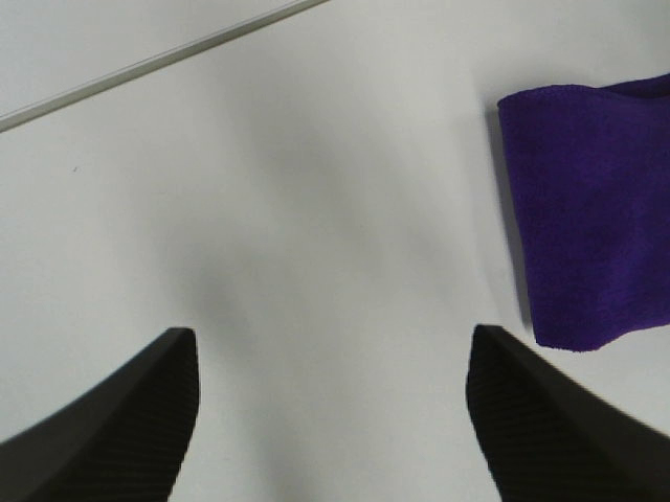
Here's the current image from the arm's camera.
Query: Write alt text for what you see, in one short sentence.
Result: A folded purple cloth lies at the right of a plain white surface, with two black gripper fingers below.
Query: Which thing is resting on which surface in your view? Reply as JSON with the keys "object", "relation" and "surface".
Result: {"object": "folded purple cloth", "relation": "on", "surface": "white tabletop"}
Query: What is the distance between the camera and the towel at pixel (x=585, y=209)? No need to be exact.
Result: Roughly 266 mm from the viewpoint.
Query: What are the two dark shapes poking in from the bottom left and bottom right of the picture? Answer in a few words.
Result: Your gripper's fingers
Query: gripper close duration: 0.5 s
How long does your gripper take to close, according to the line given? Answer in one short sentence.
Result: The gripper close duration is 0.5 s.
